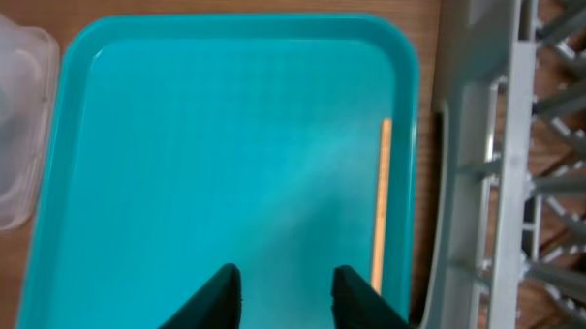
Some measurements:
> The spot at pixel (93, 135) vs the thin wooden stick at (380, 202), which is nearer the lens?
thin wooden stick at (380, 202)
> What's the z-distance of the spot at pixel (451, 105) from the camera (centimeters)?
20.0
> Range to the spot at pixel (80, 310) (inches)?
10.2
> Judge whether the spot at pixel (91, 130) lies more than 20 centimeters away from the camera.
Yes.
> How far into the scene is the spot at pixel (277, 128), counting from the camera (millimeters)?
253
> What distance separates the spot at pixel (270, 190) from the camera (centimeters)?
24.7
